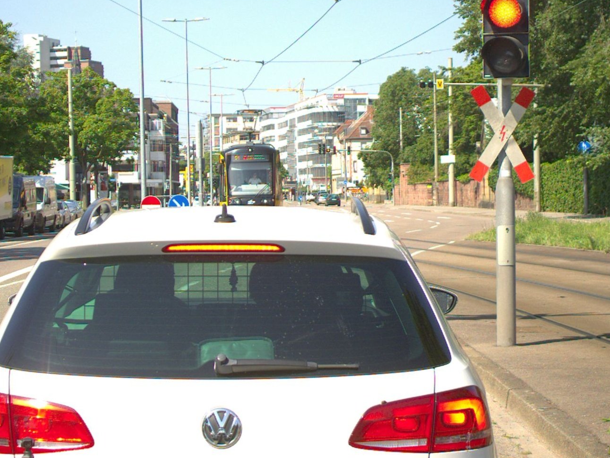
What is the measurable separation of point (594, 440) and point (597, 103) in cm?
5178

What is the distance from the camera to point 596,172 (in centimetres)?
7019

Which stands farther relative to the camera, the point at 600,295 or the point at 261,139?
the point at 261,139

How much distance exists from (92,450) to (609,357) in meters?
8.99

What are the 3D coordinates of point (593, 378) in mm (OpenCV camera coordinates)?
(2057, 1059, 11633)

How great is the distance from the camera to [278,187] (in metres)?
67.3

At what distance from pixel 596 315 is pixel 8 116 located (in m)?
57.5

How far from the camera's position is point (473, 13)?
6118cm

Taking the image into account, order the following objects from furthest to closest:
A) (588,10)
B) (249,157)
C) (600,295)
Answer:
(249,157) → (588,10) → (600,295)

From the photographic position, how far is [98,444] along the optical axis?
186 inches

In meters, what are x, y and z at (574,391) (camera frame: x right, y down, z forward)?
(1.80, 1.08, 10.85)

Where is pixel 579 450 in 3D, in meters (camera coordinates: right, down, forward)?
(1.49, 1.19, 8.83)

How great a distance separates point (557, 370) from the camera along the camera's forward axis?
475 inches

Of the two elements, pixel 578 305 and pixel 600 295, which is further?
pixel 600 295

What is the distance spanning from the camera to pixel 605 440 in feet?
29.3

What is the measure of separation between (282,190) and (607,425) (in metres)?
57.2

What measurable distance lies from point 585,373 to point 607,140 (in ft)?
189

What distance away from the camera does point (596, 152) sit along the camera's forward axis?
68325 millimetres

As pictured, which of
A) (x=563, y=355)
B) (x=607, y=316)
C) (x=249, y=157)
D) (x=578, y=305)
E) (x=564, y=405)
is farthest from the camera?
(x=249, y=157)

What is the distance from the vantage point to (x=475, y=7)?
6117cm

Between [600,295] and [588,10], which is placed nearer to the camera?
[600,295]

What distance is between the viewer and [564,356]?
518 inches

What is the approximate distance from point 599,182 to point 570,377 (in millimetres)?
59143
